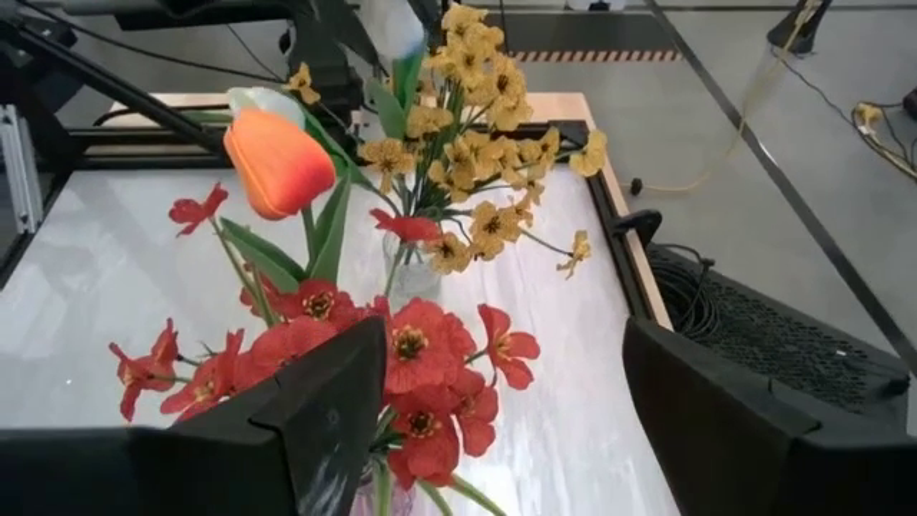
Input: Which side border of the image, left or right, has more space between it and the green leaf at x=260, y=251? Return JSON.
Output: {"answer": "right"}
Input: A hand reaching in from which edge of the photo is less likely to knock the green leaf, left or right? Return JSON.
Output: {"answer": "right"}
